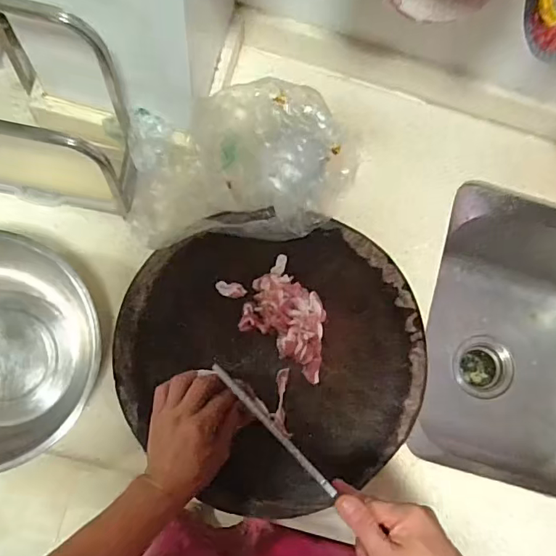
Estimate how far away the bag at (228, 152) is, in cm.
58.8
